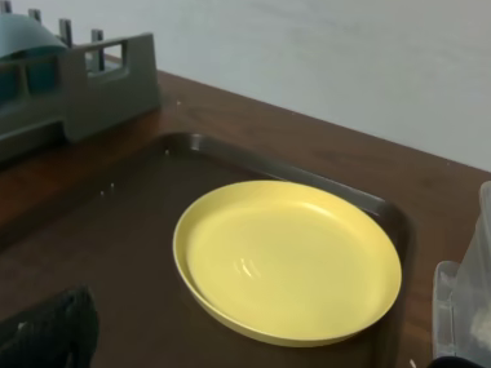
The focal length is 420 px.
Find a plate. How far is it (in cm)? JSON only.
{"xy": [286, 256], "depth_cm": 35.6}
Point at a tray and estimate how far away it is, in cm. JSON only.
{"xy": [171, 358], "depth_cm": 26.0}
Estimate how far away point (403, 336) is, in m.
0.311
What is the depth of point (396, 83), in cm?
57.9
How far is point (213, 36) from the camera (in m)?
0.639
